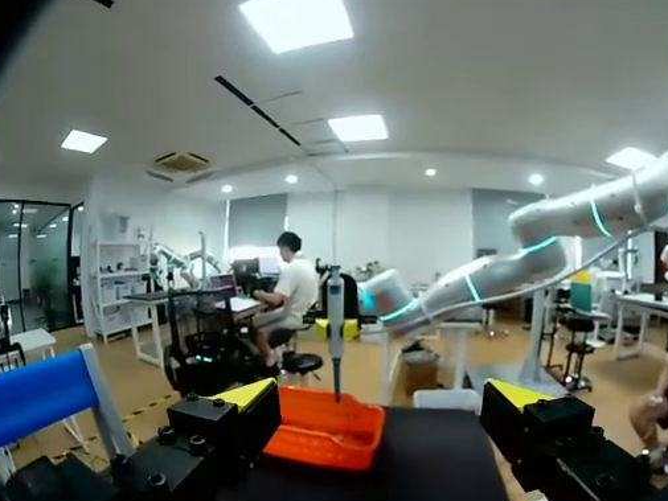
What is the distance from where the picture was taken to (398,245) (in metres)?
5.158

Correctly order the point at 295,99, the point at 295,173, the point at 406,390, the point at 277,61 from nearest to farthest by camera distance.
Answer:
the point at 277,61 < the point at 406,390 < the point at 295,99 < the point at 295,173

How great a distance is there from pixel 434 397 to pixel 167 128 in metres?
3.640

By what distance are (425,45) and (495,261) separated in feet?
5.899

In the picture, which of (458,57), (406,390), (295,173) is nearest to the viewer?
(458,57)

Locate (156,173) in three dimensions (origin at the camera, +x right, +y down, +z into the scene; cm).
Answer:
(-299.7, -133.4, 390.3)

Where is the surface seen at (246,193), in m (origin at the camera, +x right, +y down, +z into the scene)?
(-1.931, -1.260, 5.892)

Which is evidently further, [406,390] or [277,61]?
[406,390]

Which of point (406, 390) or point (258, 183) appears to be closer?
point (406, 390)

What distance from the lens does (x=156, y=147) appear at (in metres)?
2.999

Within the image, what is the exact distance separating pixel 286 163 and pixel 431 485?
4.211 metres

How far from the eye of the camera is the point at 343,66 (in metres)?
1.894

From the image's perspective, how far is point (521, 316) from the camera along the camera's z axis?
4230 millimetres

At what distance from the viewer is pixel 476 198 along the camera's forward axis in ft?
15.986

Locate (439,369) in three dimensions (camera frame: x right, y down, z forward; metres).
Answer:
(1.006, 1.152, 2.406)

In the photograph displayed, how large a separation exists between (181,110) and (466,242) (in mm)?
4935

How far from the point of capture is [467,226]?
4849mm

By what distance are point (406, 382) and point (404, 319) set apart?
1733 millimetres

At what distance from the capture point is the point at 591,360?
2014 mm

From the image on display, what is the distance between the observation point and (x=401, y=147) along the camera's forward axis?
3.596 meters

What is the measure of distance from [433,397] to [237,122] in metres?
3.174

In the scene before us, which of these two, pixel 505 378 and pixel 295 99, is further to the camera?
pixel 295 99

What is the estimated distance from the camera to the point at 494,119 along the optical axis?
94.81 inches
